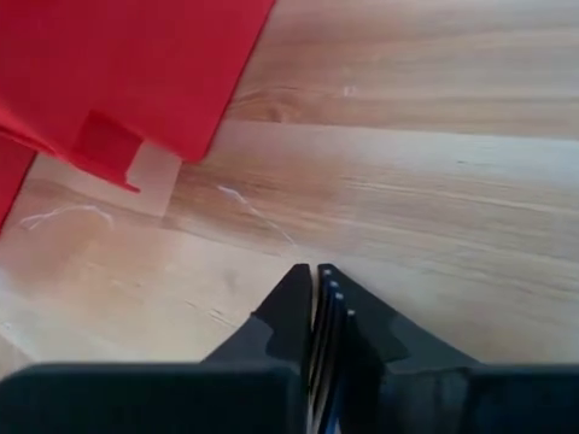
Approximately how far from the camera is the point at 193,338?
0.124 m

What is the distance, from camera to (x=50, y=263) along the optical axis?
0.162 metres

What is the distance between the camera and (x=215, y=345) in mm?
120

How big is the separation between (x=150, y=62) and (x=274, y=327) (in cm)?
8.1

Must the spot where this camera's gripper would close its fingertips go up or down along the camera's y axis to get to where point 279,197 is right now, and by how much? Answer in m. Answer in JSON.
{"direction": "up", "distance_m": 0.024}

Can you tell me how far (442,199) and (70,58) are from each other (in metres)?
0.096

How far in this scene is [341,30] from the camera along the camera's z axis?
0.131 meters

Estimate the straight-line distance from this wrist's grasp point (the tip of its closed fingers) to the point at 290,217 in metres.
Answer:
0.023

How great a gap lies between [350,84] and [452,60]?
30 mm

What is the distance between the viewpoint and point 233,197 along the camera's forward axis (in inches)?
5.18

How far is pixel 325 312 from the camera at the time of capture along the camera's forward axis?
0.091 m

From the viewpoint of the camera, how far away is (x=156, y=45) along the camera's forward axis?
106 millimetres

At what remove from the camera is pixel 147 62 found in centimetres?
10.6

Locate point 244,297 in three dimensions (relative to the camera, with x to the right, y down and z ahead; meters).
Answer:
(-0.014, 0.025, 0.121)

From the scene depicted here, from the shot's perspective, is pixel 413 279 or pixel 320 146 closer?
pixel 413 279

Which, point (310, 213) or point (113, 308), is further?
point (113, 308)

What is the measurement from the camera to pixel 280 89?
5.32 inches

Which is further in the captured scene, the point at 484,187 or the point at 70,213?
the point at 70,213

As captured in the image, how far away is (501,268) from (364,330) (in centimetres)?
4.6

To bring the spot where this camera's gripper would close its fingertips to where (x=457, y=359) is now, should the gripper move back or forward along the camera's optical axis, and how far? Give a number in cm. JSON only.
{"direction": "back", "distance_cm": 4.9}

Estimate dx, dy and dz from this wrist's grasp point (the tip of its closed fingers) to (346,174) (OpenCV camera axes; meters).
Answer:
(0.009, -0.031, 0.008)

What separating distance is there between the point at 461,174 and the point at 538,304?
0.036 meters

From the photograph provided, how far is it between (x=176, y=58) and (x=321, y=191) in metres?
0.058

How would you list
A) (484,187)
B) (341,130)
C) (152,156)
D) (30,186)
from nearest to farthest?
(484,187) < (341,130) < (152,156) < (30,186)

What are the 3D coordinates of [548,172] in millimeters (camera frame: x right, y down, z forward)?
(63, -11, 96)

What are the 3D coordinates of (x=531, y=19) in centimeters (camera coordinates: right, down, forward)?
(6.5, -5.3, 10.7)

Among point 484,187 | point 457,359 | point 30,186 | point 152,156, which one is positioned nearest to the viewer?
point 457,359
